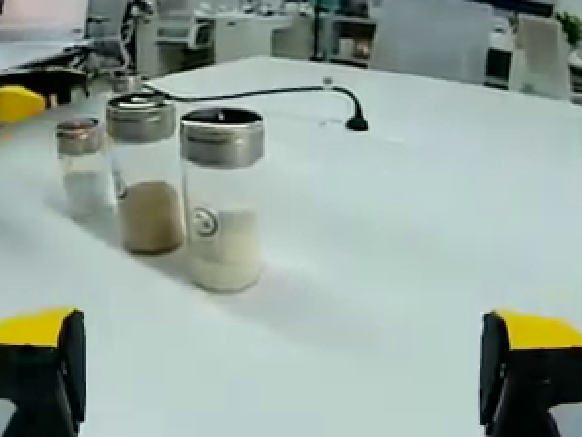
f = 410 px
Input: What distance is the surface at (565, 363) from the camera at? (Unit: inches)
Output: Roughly 3.1in from the viewpoint.
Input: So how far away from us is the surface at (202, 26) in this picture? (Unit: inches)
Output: 138.0in.
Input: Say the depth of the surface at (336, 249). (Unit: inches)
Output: That's 14.0in.
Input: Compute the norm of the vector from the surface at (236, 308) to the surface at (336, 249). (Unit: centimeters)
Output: approx 11.0cm
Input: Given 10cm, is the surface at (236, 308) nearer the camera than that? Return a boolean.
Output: False
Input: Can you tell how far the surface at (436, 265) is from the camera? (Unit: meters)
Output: About 0.336m.
